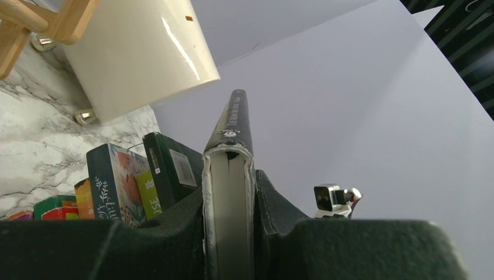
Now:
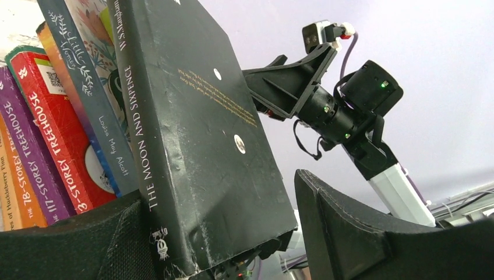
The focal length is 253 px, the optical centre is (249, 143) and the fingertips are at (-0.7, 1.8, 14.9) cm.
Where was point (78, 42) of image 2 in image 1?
[115, 208]
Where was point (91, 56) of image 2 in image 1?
[124, 222]
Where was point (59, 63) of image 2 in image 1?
[87, 217]
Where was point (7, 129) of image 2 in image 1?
out of view
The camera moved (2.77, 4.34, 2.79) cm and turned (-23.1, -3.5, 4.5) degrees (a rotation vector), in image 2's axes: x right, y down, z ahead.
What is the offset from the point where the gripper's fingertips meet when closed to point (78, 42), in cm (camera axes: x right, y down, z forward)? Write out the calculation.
In image 1: (115, 208)
Lens distortion: small
Without the rotation = (115, 208) rotated by (23.1, 3.5, -4.5) degrees = (139, 113)
Shift in y = 113 - 42 = 71 px
Pixels from centre = 113 - 143 = -30 px
Depth = (focal length * move down - pixels from centre * move ahead) / shift = (253 * 4.34 - (-30) * 2.79) / 71 = (1098.02 - (-83.7)) / 71 = 1181.72 / 71 = 16.6 cm
Right of the camera: about -11.4 cm
Down from the camera: about -6.7 cm
From the fingertips = (right, down, depth) - fingertips = (-11.4, -6.7, 16.6) - (-0.7, 1.8, 14.9) = (-10.7, -8.5, 1.7) cm
Between the fingers? no
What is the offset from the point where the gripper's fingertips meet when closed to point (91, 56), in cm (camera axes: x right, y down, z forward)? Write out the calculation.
In image 1: (124, 222)
Lens distortion: small
Without the rotation = (124, 222) rotated by (23.1, 3.5, -4.5) degrees = (150, 125)
Shift in y = 125 - 56 = 69 px
Pixels from centre = 125 - 143 = -18 px
Depth = (focal length * move down - pixels from centre * move ahead) / shift = (253 * 4.34 - (-18) * 2.79) / 69 = (1098.02 - (-50.22)) / 69 = 1148.24 / 69 = 16.6 cm
Right of the camera: about -10.5 cm
Down from the camera: about -5.8 cm
From the fingertips = (right, down, depth) - fingertips = (-10.5, -5.8, 16.6) - (-0.7, 1.8, 14.9) = (-9.8, -7.6, 1.7) cm
Between the fingers? no
